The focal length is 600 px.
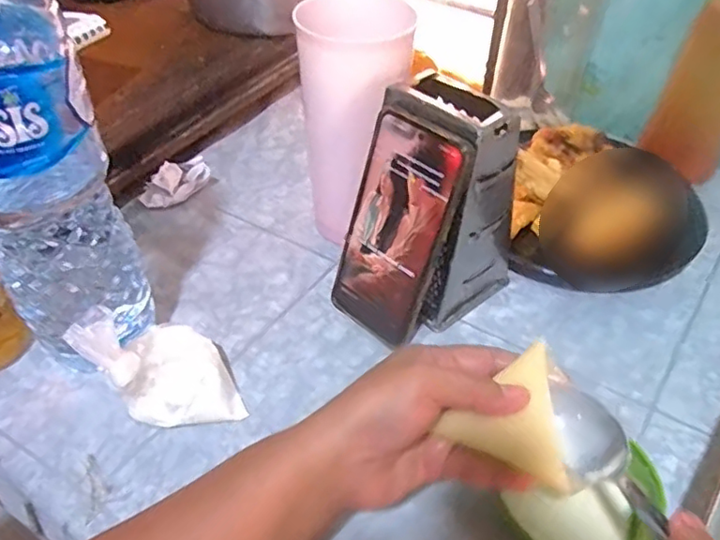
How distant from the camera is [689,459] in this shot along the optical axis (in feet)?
1.290

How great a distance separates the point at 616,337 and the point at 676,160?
235 mm

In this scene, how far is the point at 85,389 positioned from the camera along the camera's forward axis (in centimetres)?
42.8

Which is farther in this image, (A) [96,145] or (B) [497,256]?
(B) [497,256]

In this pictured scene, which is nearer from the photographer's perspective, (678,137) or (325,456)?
(325,456)

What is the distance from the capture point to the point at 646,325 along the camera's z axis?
475 mm

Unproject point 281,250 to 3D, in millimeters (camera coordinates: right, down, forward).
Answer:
(-71, -16, 537)

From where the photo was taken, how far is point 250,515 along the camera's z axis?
0.292 m

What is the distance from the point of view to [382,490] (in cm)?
30.6

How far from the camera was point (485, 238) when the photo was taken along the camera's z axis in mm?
446

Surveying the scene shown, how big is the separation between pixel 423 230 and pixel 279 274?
0.514ft

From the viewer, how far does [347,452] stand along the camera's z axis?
0.978ft

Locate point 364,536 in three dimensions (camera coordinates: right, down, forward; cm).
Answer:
(0.2, 16.1, 35.4)

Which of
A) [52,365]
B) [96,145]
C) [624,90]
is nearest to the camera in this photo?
[96,145]

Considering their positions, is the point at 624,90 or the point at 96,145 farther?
the point at 624,90

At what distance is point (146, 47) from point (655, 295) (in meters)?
0.540

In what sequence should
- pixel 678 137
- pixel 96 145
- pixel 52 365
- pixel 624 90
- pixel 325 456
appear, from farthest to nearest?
pixel 624 90 > pixel 678 137 > pixel 52 365 > pixel 96 145 > pixel 325 456

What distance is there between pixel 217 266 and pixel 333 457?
0.269m

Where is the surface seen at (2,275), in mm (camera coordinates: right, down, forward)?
(-235, 4, 389)

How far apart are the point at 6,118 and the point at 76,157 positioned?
0.194 feet

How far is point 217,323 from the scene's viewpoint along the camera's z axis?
0.475 m

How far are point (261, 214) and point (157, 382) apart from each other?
213mm

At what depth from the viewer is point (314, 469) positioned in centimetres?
29.8
